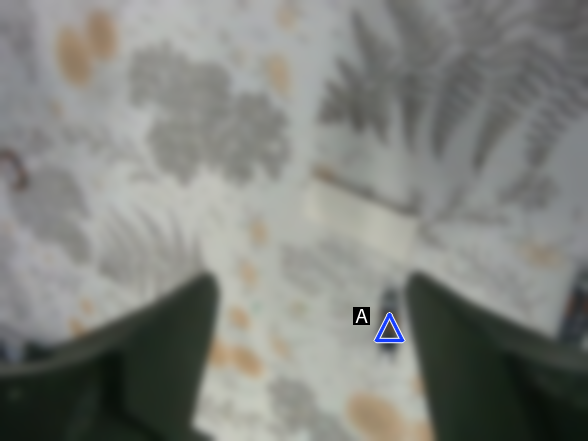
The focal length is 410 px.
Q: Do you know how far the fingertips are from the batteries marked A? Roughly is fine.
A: The gap is 0.09 metres.
